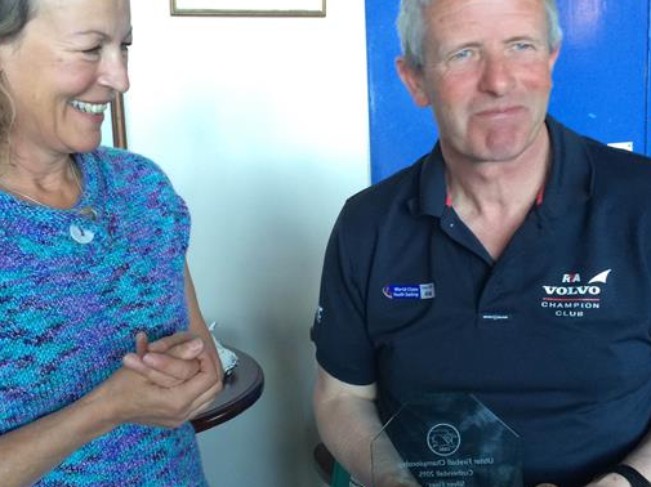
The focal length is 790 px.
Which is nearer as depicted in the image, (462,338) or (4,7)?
(4,7)

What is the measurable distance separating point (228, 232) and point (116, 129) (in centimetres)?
40

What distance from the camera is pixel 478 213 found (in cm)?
124

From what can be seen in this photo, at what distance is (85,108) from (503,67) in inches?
23.2

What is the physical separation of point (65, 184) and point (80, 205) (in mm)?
50

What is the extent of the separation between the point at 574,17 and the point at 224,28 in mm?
1089

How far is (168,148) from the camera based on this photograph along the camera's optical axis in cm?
204

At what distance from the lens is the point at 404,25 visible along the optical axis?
1.27 m

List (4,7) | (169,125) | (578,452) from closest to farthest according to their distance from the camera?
(4,7) → (578,452) → (169,125)

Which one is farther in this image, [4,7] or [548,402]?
[548,402]

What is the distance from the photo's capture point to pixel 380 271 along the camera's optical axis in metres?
1.26

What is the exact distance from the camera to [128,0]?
3.49ft

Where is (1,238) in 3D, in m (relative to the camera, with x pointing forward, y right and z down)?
(0.95, -0.39, -0.01)

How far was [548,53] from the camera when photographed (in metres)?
1.21

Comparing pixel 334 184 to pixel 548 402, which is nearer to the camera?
pixel 548 402

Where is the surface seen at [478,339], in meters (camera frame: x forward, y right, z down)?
(1.15, 0.23, 0.14)

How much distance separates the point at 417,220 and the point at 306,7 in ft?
3.28

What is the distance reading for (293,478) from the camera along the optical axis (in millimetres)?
2279

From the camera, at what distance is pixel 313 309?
2.22 m

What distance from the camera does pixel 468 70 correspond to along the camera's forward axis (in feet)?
3.86

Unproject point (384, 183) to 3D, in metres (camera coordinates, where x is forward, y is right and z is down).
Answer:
(1.38, 0.10, -0.10)

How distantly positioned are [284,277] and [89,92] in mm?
1223

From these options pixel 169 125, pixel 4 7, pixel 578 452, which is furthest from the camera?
pixel 169 125
